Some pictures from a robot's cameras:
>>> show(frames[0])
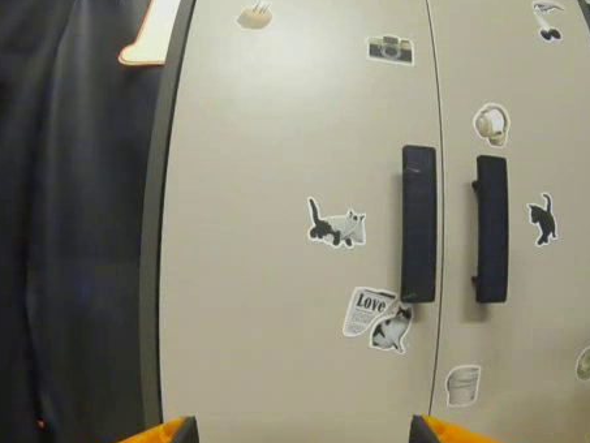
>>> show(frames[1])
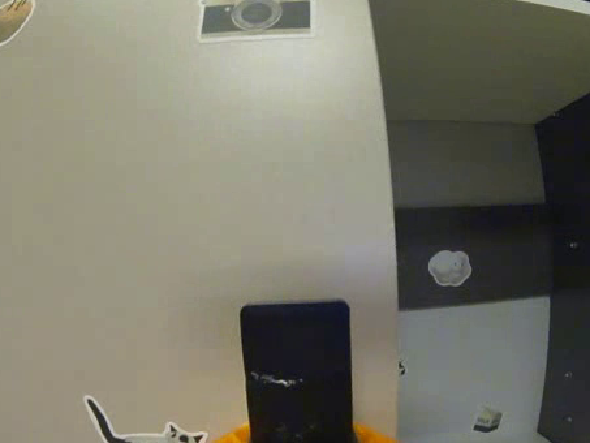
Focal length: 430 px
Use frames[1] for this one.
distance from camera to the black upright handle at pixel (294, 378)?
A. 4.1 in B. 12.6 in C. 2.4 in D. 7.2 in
A

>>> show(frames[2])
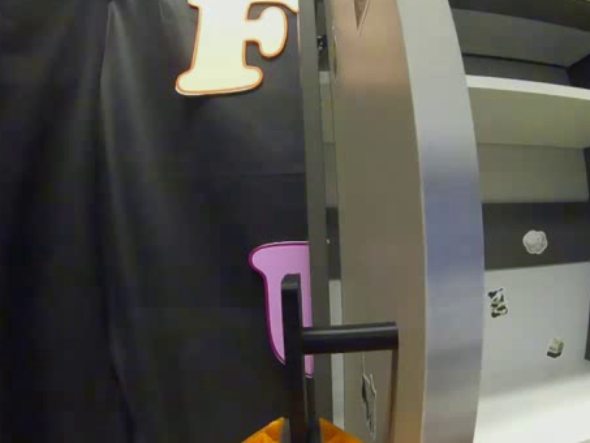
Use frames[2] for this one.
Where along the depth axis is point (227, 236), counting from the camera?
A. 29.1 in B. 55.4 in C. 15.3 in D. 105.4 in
A

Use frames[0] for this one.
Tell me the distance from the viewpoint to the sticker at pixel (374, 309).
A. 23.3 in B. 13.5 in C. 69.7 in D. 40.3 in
B

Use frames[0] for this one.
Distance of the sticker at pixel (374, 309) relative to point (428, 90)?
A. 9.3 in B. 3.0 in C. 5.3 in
A

